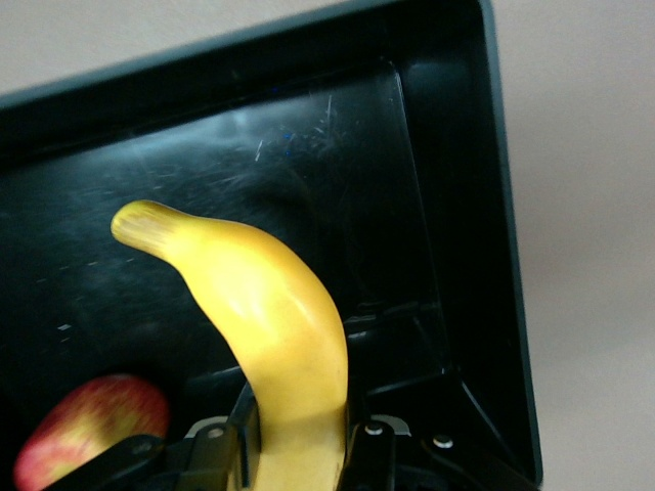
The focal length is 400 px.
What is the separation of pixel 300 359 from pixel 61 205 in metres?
0.191

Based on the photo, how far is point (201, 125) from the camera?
8.84 inches

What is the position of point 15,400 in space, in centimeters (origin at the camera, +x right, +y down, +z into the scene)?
(-21.4, 10.3, 26.8)

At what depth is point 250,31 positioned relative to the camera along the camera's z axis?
13.4 centimetres

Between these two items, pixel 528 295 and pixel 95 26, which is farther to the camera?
pixel 528 295

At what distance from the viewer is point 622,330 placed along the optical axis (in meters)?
0.296

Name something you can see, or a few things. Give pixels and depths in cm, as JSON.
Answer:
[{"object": "box floor", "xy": [306, 154], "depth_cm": 23.5}, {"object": "yellow banana", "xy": [269, 308], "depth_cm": 12.8}]

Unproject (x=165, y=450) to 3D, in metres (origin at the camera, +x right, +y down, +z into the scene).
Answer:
(-0.047, 0.057, 0.112)

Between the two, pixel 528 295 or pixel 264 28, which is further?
pixel 528 295

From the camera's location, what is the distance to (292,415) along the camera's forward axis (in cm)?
13.2

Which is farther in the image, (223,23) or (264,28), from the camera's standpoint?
(223,23)

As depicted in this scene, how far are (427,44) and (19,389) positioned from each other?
328 millimetres

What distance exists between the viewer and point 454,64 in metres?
0.158

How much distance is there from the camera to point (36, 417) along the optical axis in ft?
0.899

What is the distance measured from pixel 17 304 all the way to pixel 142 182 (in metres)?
0.115

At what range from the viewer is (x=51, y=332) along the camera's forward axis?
0.839ft

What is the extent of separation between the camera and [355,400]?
0.139 m
